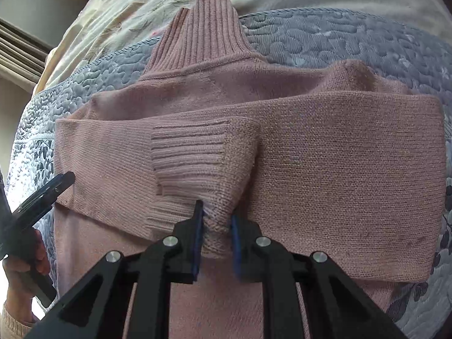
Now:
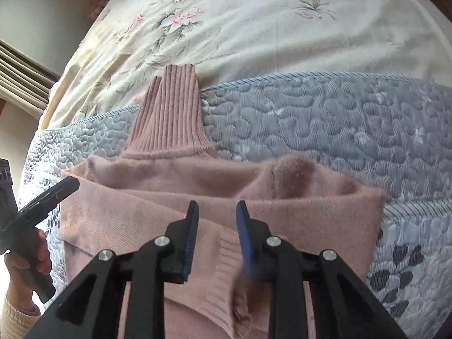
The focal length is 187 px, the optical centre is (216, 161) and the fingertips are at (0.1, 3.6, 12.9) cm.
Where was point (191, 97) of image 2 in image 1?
[231, 17]
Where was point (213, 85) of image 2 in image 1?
[251, 13]
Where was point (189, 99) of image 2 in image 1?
[228, 18]
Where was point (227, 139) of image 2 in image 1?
[277, 52]
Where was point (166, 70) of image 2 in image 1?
out of view
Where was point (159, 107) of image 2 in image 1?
[190, 27]
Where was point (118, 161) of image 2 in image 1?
[134, 85]
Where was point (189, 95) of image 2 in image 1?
[228, 15]
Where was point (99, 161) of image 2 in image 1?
[106, 95]
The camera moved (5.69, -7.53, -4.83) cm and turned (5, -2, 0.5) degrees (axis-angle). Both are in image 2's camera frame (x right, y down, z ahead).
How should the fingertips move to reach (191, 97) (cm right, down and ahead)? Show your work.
Match in image 1: (231, 17)
Lens distortion: too large to triangulate
Depth by eye ≈ 23.9 cm
Right of the camera ≈ -3.3 cm
Down from the camera ≈ -8.6 cm
From the fingertips = (right, down, depth) − fingertips = (-3.3, -8.6, 23.9) − (0.1, 3.6, 12.9) = (-3.4, -12.2, 11.0) cm
Between the fingers? no
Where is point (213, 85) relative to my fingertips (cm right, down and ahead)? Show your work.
Match in image 1: (251, 13)
Lens distortion: too large to triangulate
Depth by eye ≈ 25.5 cm
Right of the camera ≈ -0.4 cm
Down from the camera ≈ -11.0 cm
From the fingertips = (right, down, depth) − fingertips = (-0.4, -11.0, 25.5) − (0.1, 3.6, 12.9) = (-0.5, -14.6, 12.6) cm
Between the fingers? no
